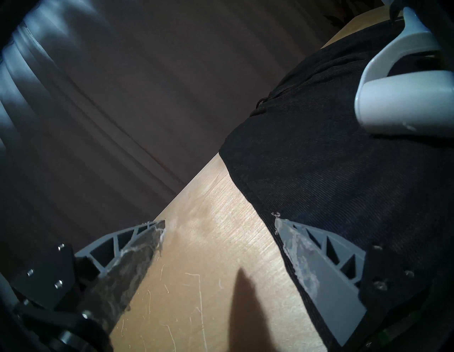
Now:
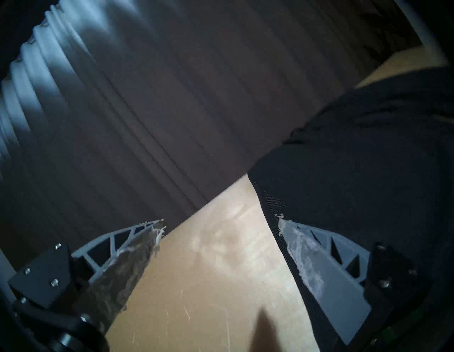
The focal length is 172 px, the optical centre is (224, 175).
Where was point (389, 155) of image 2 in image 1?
[342, 103]
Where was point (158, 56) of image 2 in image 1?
[119, 50]
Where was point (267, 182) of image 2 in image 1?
[235, 154]
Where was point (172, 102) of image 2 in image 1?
[139, 94]
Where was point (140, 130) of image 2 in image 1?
[110, 128]
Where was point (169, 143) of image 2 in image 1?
[142, 136]
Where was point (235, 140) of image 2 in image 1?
[209, 124]
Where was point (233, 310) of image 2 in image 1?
[204, 274]
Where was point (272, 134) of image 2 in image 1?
[245, 114]
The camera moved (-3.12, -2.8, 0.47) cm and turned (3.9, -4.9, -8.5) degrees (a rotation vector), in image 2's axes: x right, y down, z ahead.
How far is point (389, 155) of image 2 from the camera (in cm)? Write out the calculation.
Match in image 1: (342, 103)
Lens distortion: too large to triangulate
Depth by eye ≈ 17.9 cm
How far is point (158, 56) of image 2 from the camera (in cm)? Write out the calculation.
Match in image 1: (119, 50)
Lens distortion: too large to triangulate
Depth by eye ≈ 99.7 cm
